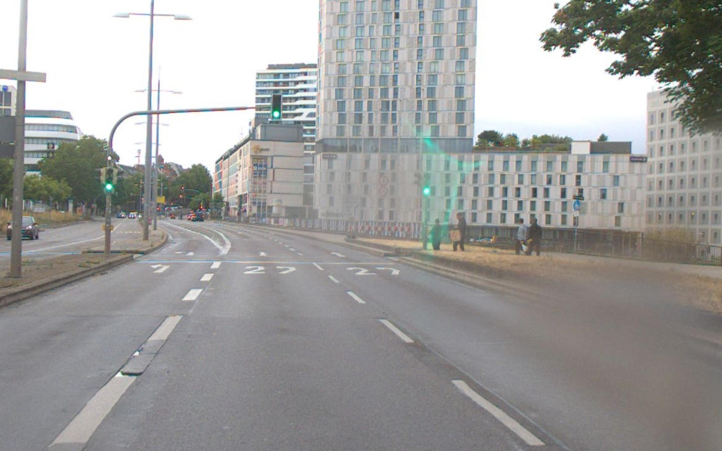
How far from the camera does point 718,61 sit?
20.7 m

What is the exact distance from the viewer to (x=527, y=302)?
761 inches

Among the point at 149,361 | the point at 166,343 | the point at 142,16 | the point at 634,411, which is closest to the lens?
the point at 634,411

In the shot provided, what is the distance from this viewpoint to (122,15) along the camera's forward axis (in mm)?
56447

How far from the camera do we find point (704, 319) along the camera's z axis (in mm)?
13482

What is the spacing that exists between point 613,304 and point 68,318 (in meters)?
8.88

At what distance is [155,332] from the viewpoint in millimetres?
13995

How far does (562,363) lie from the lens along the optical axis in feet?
37.6

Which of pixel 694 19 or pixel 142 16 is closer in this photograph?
pixel 694 19

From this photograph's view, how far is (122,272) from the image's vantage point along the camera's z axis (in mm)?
28860

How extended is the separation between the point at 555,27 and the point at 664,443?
1672 centimetres

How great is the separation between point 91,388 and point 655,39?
1596 cm

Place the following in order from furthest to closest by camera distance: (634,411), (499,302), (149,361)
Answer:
(499,302)
(149,361)
(634,411)

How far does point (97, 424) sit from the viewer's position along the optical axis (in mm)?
7608

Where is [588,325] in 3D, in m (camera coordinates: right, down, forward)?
(3.37, 1.43, 15.24)

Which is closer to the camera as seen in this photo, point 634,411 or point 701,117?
point 634,411

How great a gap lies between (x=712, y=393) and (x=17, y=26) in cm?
1675

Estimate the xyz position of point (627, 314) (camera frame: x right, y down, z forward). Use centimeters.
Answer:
(391, 125, 1515)

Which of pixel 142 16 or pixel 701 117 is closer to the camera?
pixel 701 117

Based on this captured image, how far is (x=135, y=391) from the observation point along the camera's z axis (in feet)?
30.3

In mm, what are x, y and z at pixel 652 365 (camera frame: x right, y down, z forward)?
(3188, 1470, 11305)

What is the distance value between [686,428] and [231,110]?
32286mm

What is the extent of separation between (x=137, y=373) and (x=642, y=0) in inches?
601
